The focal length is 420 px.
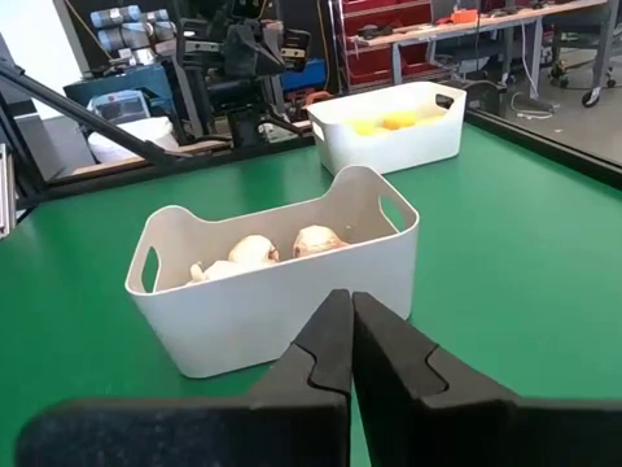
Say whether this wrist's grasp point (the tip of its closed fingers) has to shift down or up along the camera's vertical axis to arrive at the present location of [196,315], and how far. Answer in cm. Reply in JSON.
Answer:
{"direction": "down", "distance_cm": 3.1}

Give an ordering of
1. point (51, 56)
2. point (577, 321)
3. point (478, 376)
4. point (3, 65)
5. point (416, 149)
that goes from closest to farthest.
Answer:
point (478, 376), point (577, 321), point (416, 149), point (3, 65), point (51, 56)

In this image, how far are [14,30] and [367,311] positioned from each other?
12.734 feet

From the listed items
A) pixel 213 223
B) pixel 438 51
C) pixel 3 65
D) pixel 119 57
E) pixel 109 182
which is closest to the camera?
pixel 213 223

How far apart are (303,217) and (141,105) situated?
244.5 centimetres

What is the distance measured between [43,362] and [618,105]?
393.9cm

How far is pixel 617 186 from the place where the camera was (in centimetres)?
43.1

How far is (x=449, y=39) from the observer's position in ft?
11.370

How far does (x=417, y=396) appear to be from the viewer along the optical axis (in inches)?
2.33

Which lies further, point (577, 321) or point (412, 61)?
point (412, 61)

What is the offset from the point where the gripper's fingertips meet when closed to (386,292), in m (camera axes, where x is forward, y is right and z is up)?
(0.170, 0.039, -0.020)

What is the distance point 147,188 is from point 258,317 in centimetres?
48.2

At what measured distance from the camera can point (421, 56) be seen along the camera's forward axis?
3536 millimetres

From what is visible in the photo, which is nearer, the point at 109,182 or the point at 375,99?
the point at 375,99

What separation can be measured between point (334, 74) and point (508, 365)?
356.2 centimetres

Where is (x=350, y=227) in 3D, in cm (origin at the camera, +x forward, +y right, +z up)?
(39.7, 3.7, 0.5)

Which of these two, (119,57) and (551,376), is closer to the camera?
(551,376)

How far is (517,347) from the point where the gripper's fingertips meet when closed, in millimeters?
213

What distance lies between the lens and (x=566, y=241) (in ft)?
1.199

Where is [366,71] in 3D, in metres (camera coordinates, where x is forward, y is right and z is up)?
(3.567, 0.467, 1.368)

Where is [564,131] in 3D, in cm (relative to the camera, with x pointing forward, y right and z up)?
(288.1, 174.9, 70.2)

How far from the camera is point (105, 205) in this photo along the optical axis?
0.631 meters

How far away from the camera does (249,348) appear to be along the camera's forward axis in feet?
0.917

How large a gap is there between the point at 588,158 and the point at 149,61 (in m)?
2.561

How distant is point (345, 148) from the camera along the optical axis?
0.531 meters

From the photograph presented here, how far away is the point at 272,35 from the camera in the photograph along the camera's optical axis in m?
0.532

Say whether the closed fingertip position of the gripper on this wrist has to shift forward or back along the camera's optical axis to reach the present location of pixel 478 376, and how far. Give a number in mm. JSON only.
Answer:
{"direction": "back", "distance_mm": 44}
